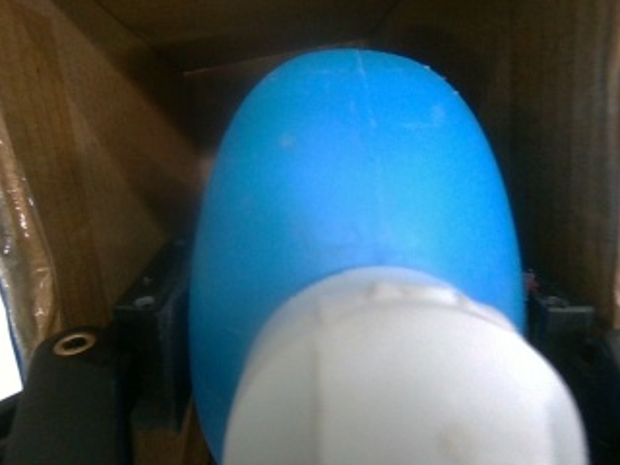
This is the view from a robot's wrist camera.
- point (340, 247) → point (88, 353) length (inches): 1.7
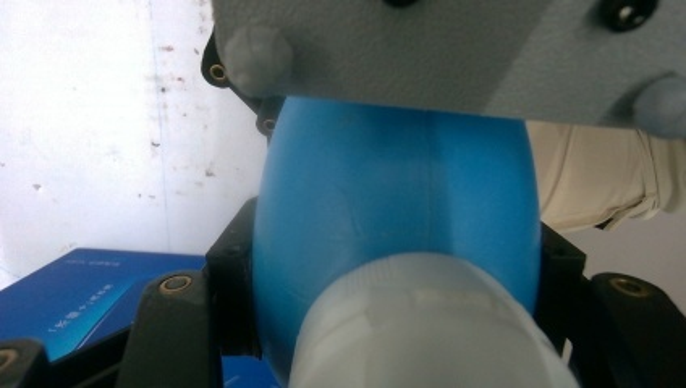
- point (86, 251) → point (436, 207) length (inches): 14.1
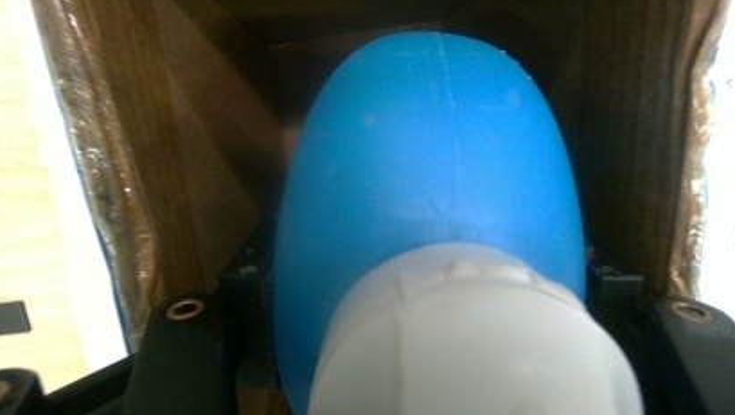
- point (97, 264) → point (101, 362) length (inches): 2.7
